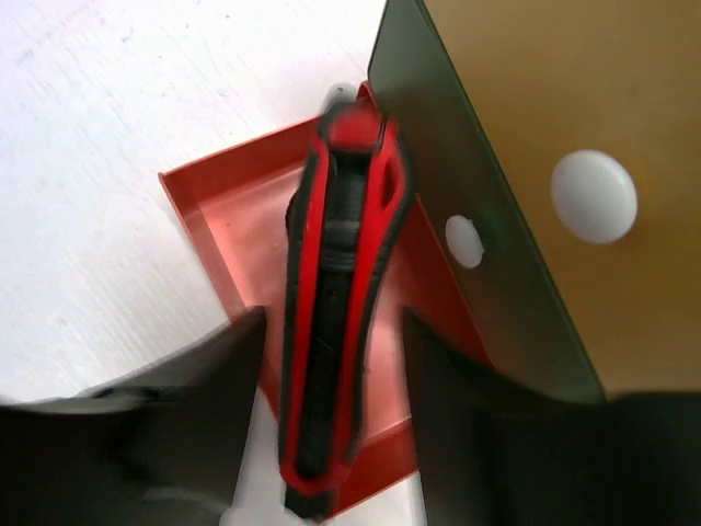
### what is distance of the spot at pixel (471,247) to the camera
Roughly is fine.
6 in.

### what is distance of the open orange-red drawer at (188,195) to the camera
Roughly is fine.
10 in.

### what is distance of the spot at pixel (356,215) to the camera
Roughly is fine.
5 in.

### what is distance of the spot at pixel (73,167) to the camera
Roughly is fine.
10 in.

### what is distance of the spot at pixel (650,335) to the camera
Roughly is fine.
4 in.

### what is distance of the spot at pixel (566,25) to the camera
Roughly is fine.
4 in.

